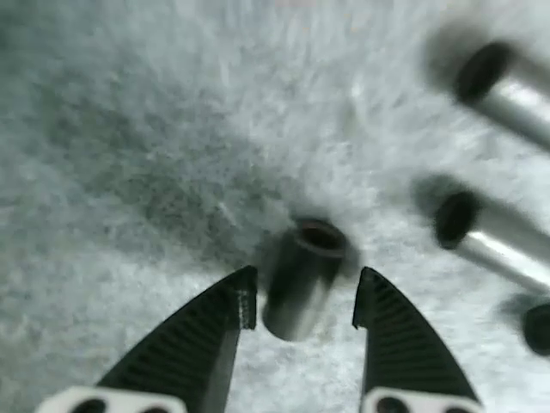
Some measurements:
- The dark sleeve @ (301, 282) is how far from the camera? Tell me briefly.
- The camera sees the dark sleeve @ (301, 282) at a depth of 11.4 centimeters.
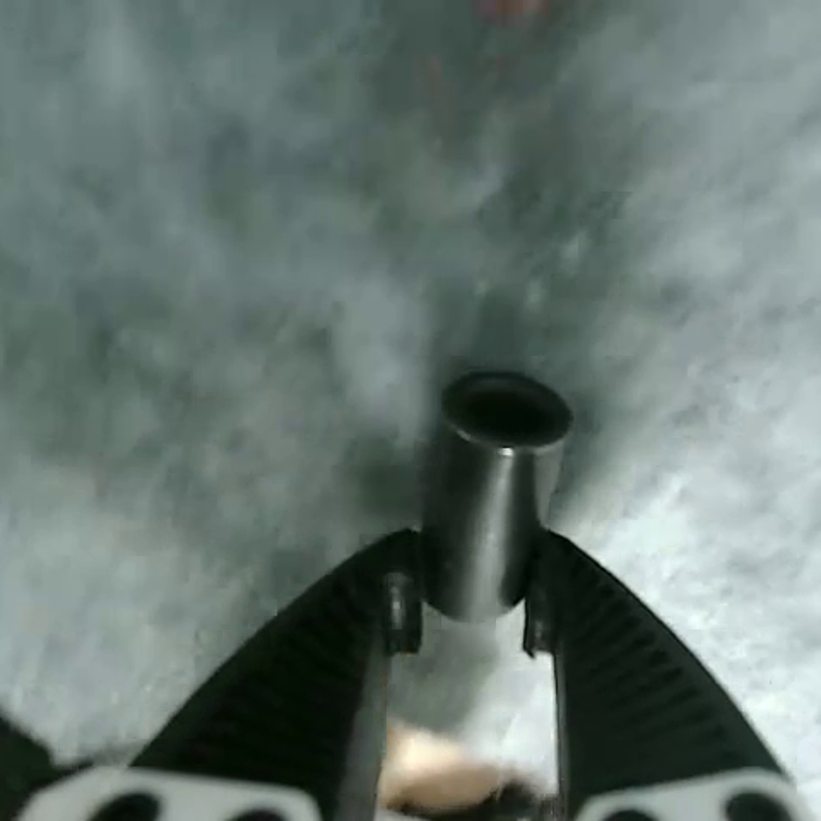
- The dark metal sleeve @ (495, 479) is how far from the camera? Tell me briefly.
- The camera sees the dark metal sleeve @ (495, 479) at a depth of 9.8 centimeters.
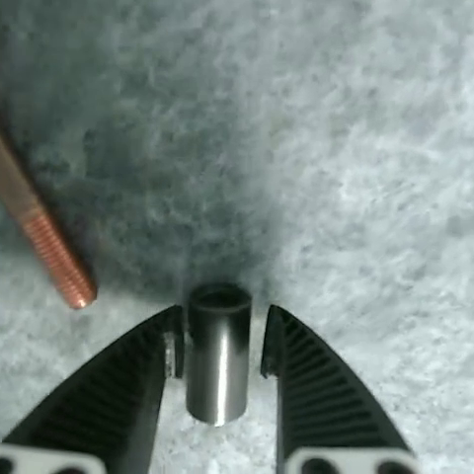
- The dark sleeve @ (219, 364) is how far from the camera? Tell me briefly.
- The camera sees the dark sleeve @ (219, 364) at a depth of 11.1 centimeters.
